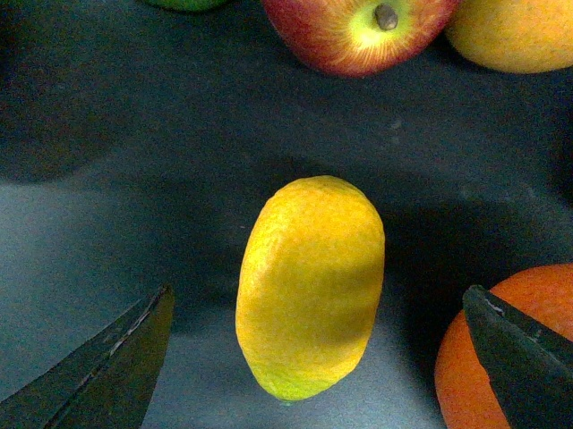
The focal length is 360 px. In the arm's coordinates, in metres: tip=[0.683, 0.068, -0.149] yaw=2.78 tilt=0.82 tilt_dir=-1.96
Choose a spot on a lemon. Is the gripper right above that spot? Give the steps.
Lemon: at (309, 286)
Going straight down, the gripper lands at: (310, 300)
Error right in the picture ≈ 0.000 m
Error up in the picture ≈ 0.004 m
Picture right, in the arm's axes = (cos(yaw), sin(yaw)) = (cos(2.78), sin(2.78)) = (-0.935, 0.354)
Picture up, in the arm's axes = (-sin(yaw), cos(yaw)) = (-0.354, -0.935)
Move = error right × picture right + error up × picture up = 0.000 × (-0.935, 0.354) + 0.004 × (-0.354, -0.935) = (-0.001, -0.004) m
New position = tip + move = (0.683, 0.068) + (-0.001, -0.004) = (0.682, 0.064) m
Distance to move = √((-0.001)² + (-0.004)²) = 0.004 m
Lined up (within 0.02 m)? 0.004 < 0.02, so yes
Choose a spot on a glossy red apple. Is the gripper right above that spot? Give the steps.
Glossy red apple: at (358, 30)
Going straight down, the gripper lands at: (310, 300)
Error right in the picture ≈ 0.017 m
Error up in the picture ≈ 0.095 m
Picture right, in the arm's axes = (cos(yaw), sin(yaw)) = (cos(2.78), sin(2.78)) = (-0.935, 0.354)
Picture up, in the arm's axes = (-sin(yaw), cos(yaw)) = (-0.354, -0.935)
Move = error right × picture right + error up × picture up = 0.017 × (-0.935, 0.354) + 0.095 × (-0.354, -0.935) = (-0.050, -0.083) m
New position = tip + move = (0.683, 0.068) + (-0.050, -0.083) = (0.633, -0.015) m
Distance to move = √((-0.050)² + (-0.083)²) = 0.097 m
Lined up (within 0.02 m)? 0.097 ≥ 0.02, so no
